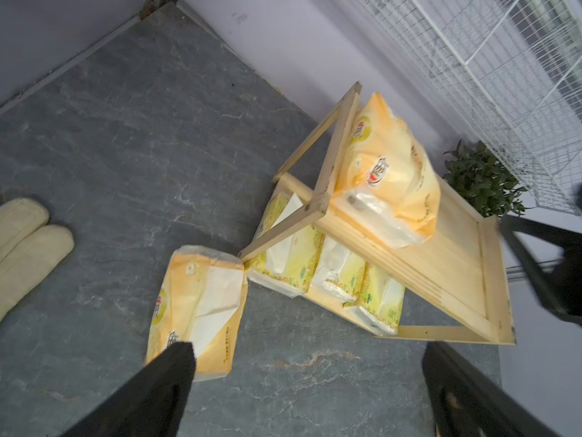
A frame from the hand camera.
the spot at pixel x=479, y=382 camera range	68 mm.
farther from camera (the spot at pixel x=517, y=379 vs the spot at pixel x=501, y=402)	The spot at pixel x=517, y=379.
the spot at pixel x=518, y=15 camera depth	331 mm.
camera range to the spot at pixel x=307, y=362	394 mm.
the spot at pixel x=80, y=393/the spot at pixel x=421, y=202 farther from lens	The spot at pixel x=80, y=393.
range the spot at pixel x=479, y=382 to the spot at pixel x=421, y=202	183 mm.
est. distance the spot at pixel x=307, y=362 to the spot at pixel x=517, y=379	689 mm.
